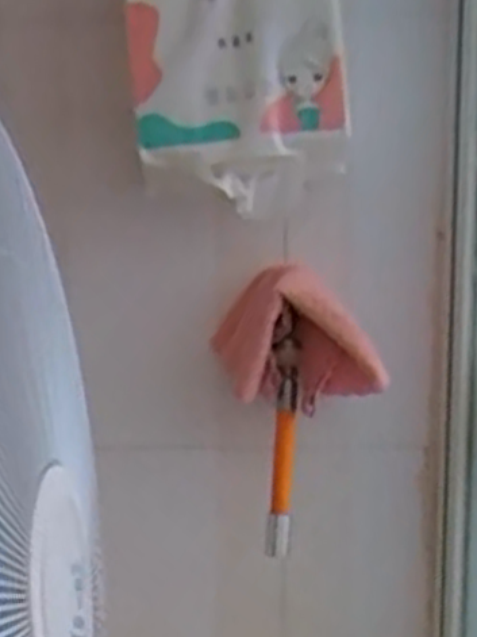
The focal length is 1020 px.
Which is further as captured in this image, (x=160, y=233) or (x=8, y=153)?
(x=160, y=233)

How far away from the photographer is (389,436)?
116.9cm

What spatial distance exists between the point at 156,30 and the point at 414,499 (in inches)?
22.11

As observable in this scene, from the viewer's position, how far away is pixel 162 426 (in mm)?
1129

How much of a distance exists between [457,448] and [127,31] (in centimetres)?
54.2

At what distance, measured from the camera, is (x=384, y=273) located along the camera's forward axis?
4.016 feet

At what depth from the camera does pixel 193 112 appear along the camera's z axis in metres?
1.036

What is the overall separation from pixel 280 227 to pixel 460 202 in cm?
18.6

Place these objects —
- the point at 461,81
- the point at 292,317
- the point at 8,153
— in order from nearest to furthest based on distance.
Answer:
the point at 8,153, the point at 292,317, the point at 461,81

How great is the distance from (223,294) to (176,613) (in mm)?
394

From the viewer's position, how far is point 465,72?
3.711ft

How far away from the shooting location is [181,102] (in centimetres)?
104.0

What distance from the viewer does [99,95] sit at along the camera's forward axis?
1.069 meters

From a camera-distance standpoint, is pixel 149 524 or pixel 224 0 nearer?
pixel 224 0

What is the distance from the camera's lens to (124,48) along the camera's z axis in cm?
105.3

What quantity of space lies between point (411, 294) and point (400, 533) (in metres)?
0.268

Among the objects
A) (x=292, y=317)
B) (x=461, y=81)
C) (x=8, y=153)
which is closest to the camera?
(x=8, y=153)

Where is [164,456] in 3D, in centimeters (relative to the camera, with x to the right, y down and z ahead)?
(-8.4, 15.5, 114.4)

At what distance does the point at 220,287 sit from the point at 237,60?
21.3 centimetres

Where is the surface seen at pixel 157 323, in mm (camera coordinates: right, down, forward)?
(-87, 6, 1096)

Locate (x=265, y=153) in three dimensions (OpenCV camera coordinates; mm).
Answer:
(25, -154, 1007)

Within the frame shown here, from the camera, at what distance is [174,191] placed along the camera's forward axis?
3.376ft

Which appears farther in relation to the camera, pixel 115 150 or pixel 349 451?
pixel 349 451
